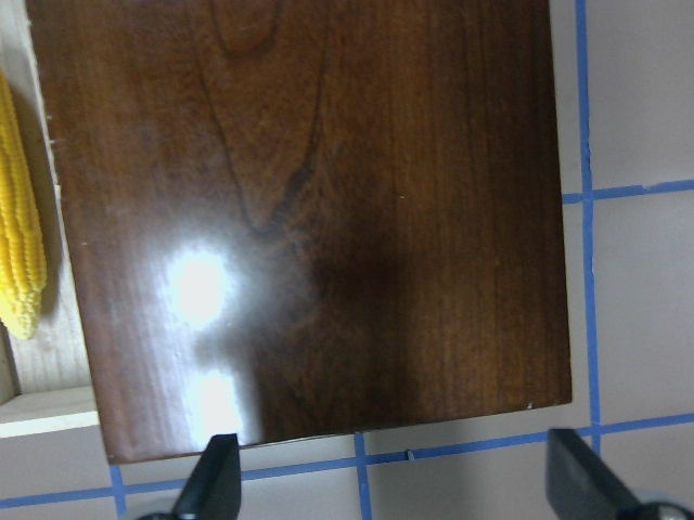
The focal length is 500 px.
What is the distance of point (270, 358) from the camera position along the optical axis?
27.3cm

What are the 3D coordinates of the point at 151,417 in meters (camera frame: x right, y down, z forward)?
(-0.107, 0.084, 0.272)

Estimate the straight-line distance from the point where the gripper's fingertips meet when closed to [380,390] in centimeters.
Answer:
11.9

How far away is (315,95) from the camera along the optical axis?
25.7 centimetres

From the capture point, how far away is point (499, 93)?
0.859 ft

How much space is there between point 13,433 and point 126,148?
20.0 centimetres

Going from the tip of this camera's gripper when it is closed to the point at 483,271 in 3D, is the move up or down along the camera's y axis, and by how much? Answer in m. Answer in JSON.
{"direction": "up", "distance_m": 0.052}

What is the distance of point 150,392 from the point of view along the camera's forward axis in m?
0.27

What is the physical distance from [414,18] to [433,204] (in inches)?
3.71

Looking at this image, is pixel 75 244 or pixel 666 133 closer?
pixel 75 244

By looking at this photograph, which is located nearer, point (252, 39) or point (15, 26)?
point (252, 39)

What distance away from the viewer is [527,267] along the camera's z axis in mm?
274

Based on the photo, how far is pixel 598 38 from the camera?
18.34 inches

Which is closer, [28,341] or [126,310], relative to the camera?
[126,310]

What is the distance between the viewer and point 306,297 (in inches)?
10.62

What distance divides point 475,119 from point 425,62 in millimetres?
39

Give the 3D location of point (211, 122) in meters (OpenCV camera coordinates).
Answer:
(-0.070, -0.071, 0.255)

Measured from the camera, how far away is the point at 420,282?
273 mm

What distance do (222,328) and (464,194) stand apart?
14.8 cm

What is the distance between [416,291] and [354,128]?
9.3cm

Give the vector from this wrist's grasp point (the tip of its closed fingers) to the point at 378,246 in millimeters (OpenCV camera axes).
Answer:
(3, -66, 109)

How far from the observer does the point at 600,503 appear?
113 millimetres

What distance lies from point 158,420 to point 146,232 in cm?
10.2

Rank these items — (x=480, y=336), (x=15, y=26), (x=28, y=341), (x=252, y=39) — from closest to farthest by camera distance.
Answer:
(x=252, y=39)
(x=480, y=336)
(x=15, y=26)
(x=28, y=341)

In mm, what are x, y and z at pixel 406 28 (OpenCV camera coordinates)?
(29, -119, 256)

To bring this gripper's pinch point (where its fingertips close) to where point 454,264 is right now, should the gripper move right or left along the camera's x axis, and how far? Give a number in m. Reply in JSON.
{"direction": "right", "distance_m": 0.044}

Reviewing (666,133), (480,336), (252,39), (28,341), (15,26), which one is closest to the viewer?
(252,39)
